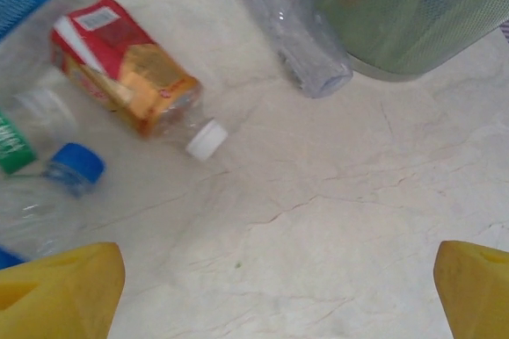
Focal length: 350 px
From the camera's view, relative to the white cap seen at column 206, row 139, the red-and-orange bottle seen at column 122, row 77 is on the left.
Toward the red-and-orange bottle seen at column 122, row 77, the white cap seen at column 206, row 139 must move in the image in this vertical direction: up.
